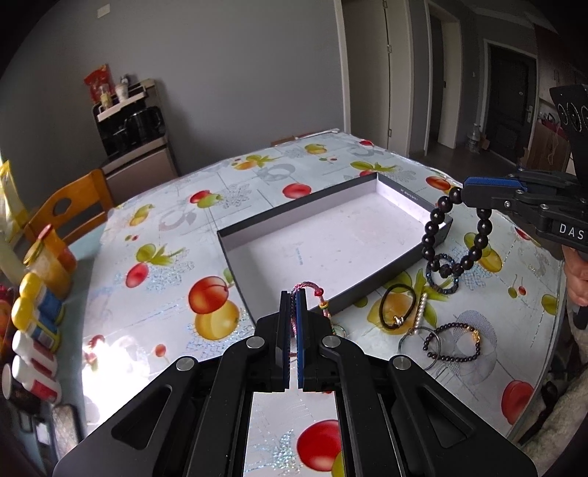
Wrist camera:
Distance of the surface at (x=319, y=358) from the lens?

3.0 in.

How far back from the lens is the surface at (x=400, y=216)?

13.3 in.

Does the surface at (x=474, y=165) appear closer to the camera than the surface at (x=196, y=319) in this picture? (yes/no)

No.

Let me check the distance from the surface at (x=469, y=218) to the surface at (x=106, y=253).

28.5 in.

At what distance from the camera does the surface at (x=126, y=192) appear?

33.4 in.

